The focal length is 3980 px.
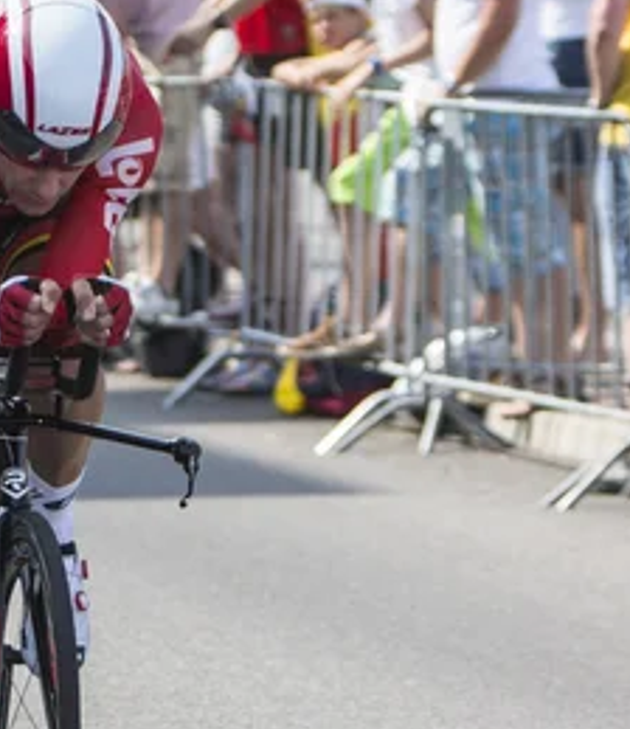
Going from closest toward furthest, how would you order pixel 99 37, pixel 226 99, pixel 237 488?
1. pixel 99 37
2. pixel 237 488
3. pixel 226 99

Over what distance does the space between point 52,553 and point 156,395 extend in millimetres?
9240

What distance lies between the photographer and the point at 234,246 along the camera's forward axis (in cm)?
1544

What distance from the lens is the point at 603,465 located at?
12.3 m

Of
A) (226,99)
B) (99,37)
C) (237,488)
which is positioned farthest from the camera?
(226,99)

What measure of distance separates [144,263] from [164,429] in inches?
84.3

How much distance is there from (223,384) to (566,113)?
2.63 m

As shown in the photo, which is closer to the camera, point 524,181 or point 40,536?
point 40,536

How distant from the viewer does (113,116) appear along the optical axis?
5898 millimetres

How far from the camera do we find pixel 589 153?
12830mm

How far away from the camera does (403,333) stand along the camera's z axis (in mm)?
13963

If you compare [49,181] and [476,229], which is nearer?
[49,181]

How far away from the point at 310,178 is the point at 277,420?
93 centimetres

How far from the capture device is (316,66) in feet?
47.9

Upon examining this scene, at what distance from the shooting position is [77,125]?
586 cm

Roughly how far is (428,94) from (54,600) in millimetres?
8170

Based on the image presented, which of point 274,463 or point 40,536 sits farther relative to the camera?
point 274,463

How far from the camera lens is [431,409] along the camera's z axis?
540 inches

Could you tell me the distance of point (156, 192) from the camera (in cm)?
1573

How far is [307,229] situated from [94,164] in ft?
28.3

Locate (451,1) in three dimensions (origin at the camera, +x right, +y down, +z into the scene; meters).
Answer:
(0.47, -1.25, 13.77)

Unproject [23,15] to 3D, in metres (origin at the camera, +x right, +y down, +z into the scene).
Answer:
(-0.43, -0.52, 5.91)

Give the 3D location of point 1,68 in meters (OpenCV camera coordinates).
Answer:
(-0.46, -0.44, 5.88)
